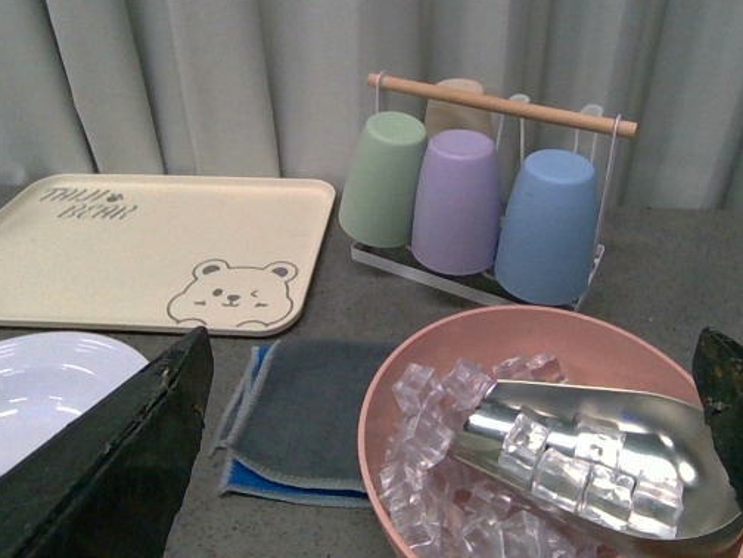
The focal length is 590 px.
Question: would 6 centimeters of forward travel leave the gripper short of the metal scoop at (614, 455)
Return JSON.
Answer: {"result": true}

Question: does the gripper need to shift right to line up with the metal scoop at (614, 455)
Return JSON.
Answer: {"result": true}

